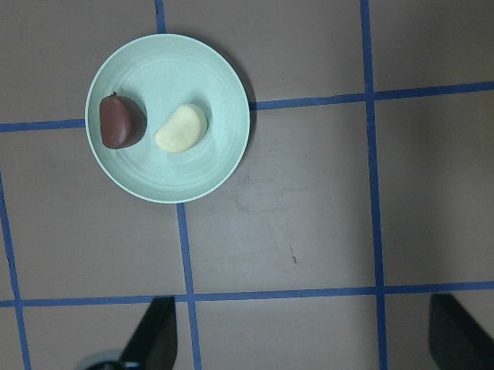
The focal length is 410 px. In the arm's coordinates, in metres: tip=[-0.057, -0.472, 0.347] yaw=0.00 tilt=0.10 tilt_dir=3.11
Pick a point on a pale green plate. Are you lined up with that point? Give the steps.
Pale green plate: at (164, 72)
Where the gripper would land: (307, 173)
Gap right in the picture ≈ -0.173 m
Gap up in the picture ≈ 0.126 m
Picture right, in the arm's axes = (cos(yaw), sin(yaw)) = (cos(0.00), sin(0.00)) = (1.000, 0.000)
Picture up, in the arm's axes = (-sin(yaw), cos(yaw)) = (0.000, 1.000)
Move = gap right × picture right + gap up × picture up = -0.173 × (1.000, 0.000) + 0.126 × (0.000, 1.000) = (-0.173, 0.126) m
Goal = tip + move = (-0.057, -0.472) + (-0.173, 0.126) = (-0.230, -0.346) m
Length of the move = √((-0.173)² + 0.126²) = 0.214 m
Lined up (within 0.02 m)? 0.214 ≥ 0.02, so no
